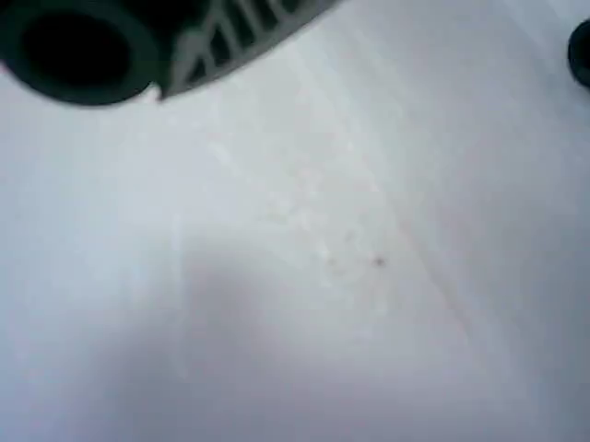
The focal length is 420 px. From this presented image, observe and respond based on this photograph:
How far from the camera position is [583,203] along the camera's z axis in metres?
0.18

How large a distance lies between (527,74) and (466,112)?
0.92 inches

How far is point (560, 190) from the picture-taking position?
6.82 inches

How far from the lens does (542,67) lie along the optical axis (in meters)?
0.15

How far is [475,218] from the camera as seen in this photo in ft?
0.60

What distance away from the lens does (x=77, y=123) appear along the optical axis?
0.555 ft

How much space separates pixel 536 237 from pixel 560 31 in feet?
0.28

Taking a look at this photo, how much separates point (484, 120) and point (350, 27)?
62 mm

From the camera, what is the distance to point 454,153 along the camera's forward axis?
0.547ft

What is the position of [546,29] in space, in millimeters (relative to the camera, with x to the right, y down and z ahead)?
(86, -63, 141)

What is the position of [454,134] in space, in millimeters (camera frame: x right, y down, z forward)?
(64, -31, 162)

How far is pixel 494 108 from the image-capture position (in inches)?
6.14

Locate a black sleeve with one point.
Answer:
(78, 47)

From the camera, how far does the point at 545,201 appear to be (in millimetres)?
176
